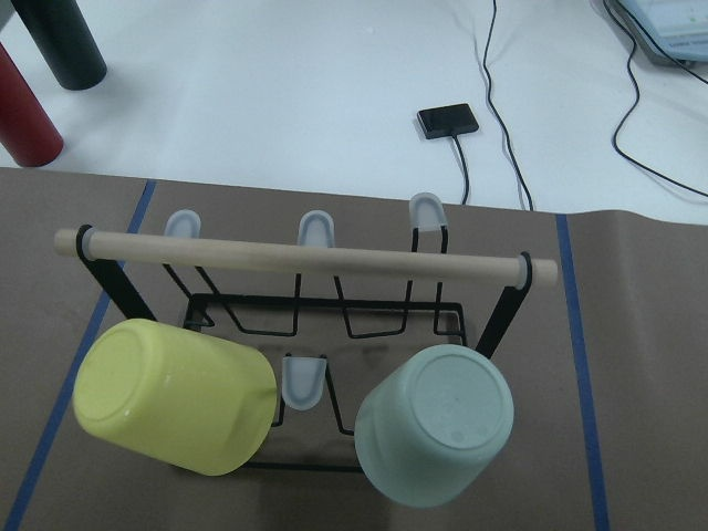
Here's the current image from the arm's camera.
Between the spot at (277, 249) and the spot at (387, 446), what's the distance?
1. 6 centimetres 2. 1 centimetre 3. 3 centimetres 4. 11 centimetres
Answer:
4.
Give me the depth of the spot at (277, 249).
1. 26 centimetres 2. 47 centimetres
Answer:
1.
Which is farther out, the spot at (42, 39) or the spot at (531, 383)?
1. the spot at (42, 39) 2. the spot at (531, 383)
Answer:
1.
